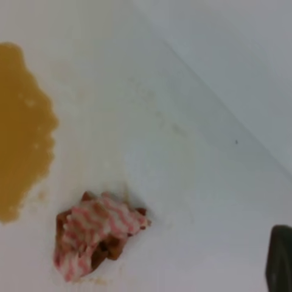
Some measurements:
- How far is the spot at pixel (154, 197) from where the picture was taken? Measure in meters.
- 0.495 meters.
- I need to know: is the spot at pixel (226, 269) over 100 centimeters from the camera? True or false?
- False.
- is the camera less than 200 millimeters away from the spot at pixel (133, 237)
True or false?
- False.
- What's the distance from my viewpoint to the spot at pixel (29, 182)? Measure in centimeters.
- 44.2 centimeters.
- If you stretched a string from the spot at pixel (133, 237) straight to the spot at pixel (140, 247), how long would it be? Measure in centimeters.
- 1.7 centimeters.
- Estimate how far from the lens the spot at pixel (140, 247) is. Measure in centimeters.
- 44.8 centimeters.
